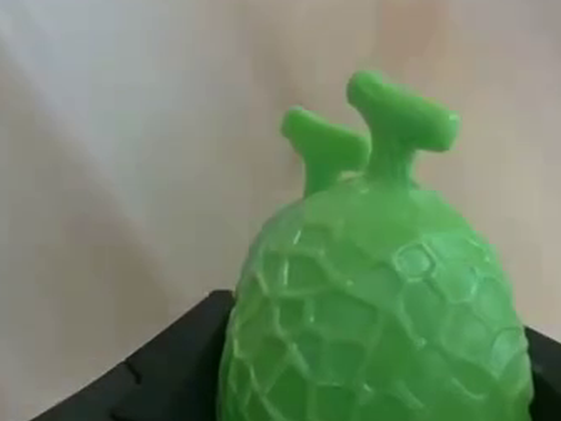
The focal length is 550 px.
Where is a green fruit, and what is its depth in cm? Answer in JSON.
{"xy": [378, 376], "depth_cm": 7.2}
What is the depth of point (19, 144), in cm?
11.8
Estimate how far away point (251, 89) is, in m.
0.123
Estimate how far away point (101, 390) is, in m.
0.067
